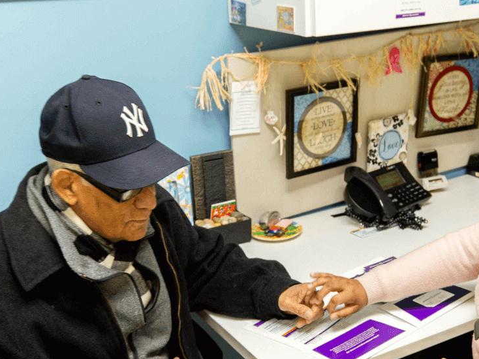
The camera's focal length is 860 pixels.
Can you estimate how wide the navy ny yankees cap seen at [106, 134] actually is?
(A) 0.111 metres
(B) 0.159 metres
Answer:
B
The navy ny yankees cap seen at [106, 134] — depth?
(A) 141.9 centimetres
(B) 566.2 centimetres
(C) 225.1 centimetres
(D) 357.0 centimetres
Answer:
A
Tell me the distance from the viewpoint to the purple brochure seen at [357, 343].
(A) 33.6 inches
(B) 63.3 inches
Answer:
B
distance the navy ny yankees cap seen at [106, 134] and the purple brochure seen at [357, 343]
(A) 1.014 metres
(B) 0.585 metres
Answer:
B
